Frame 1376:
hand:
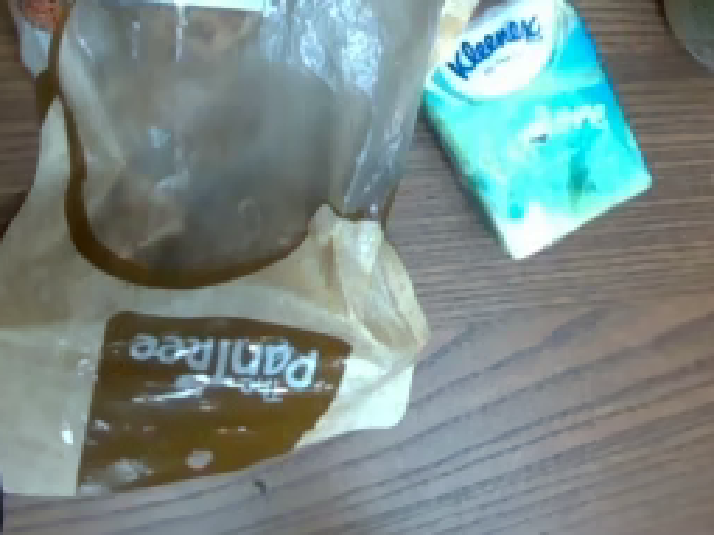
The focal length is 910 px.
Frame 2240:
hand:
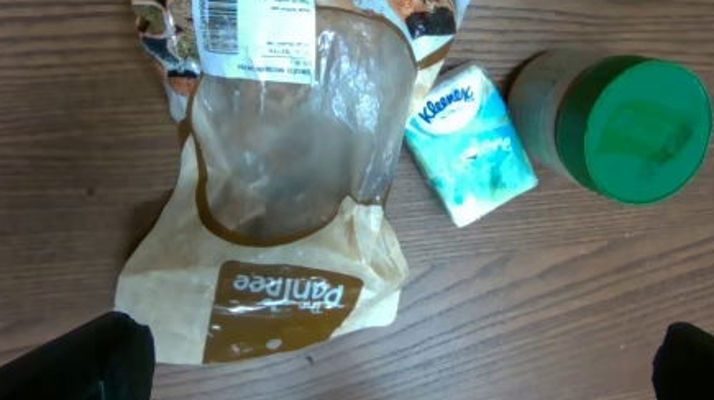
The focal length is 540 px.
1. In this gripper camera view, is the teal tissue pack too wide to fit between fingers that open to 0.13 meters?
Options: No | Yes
No
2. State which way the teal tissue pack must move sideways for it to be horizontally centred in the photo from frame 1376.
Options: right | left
left
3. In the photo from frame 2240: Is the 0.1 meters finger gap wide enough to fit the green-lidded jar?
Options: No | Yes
Yes
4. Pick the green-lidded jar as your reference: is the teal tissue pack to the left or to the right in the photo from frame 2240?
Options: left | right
left
